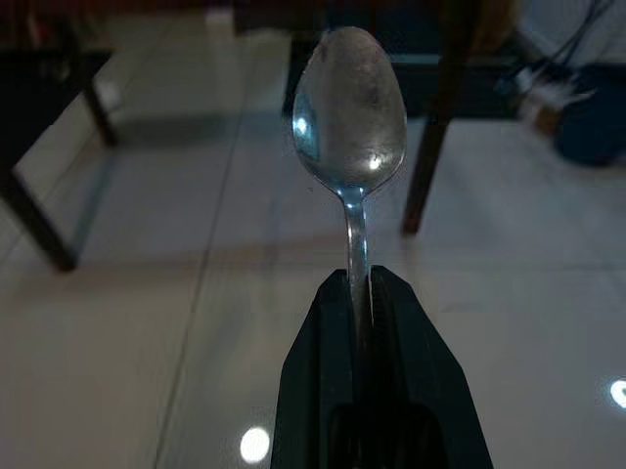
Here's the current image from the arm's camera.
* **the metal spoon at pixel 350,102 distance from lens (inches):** 5
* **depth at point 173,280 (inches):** 39
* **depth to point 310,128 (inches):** 5
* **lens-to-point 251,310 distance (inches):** 36
